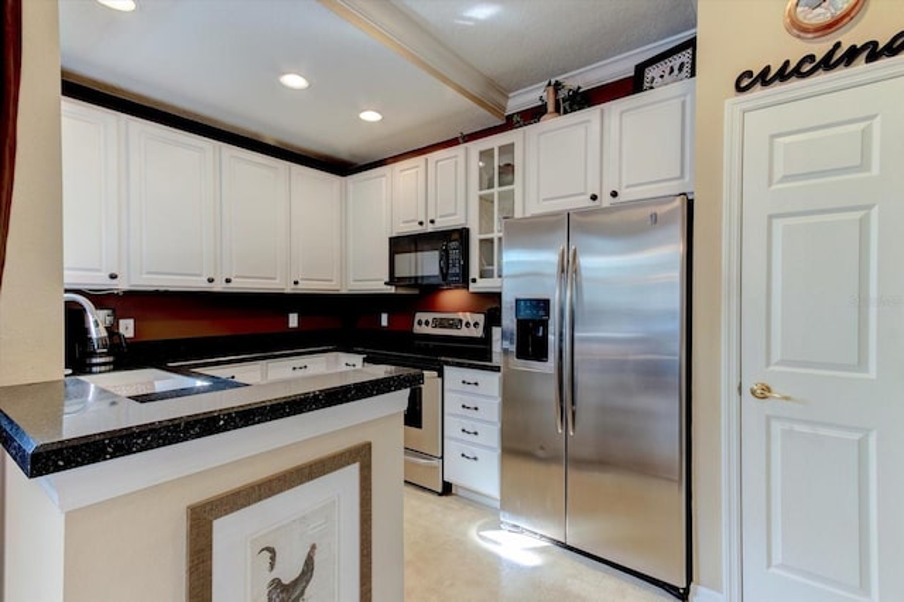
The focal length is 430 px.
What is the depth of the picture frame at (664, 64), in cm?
217.8
